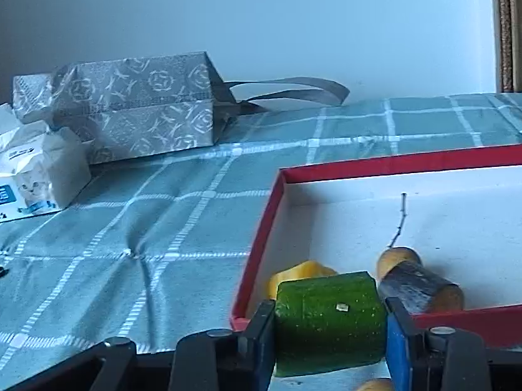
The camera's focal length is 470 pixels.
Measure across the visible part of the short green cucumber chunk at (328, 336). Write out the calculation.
Real span ≈ 3.0 cm
Edge pixels: (322, 276), (333, 372)
Apparent span = √((333 - 322)² + (372 - 276)²) = 97 px
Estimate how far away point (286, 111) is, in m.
0.667
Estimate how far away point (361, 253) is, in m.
0.318
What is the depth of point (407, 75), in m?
0.784
